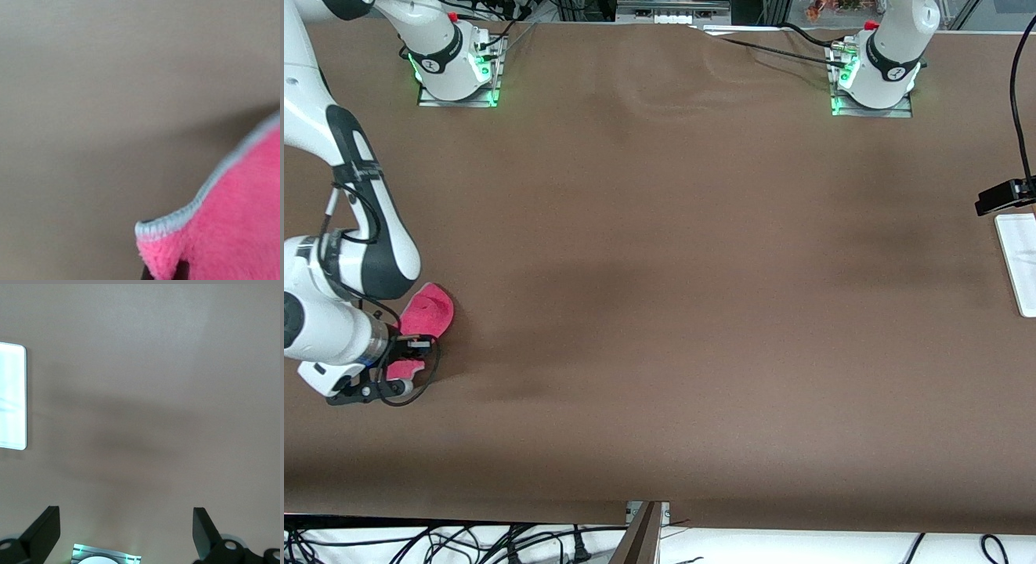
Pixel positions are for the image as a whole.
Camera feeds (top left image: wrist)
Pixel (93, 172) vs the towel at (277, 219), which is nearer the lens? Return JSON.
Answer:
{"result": "towel at (277, 219)"}
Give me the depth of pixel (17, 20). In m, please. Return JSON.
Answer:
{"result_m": 0.248}
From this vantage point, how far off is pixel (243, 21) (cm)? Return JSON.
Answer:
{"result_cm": 22.8}
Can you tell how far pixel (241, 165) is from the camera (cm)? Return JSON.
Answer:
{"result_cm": 21.7}
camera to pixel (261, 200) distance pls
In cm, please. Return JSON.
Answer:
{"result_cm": 21.6}
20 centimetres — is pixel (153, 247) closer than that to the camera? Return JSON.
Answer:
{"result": true}
